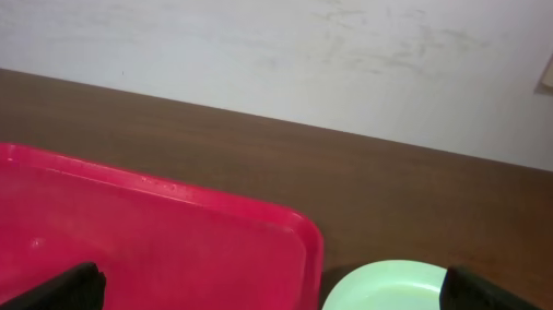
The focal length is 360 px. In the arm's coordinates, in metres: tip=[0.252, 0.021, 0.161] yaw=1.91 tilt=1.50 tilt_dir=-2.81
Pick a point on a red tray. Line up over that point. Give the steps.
Red tray: pixel (206, 253)
Where the gripper would land: below the image
Error right in the image ≈ -0.039 m
Error up in the image ≈ 0.176 m
Image right, in the arm's axes = (cos(yaw), sin(yaw)) = (cos(1.91), sin(1.91)) = (-0.333, 0.943)
Image up, in the arm's axes = (-sin(yaw), cos(yaw)) = (-0.943, -0.333)
Move = error right · image right + error up · image up = -0.039 · (-0.333, 0.943) + 0.176 · (-0.943, -0.333) = (-0.153, -0.095) m
Goal = tip + move = (0.252, 0.021) + (-0.153, -0.095) = (0.099, -0.074) m
Length of the move = √((-0.153)² + (-0.095)²) = 0.180 m
Lined up already (within 0.02 m)? 0.180 ≥ 0.02, so no
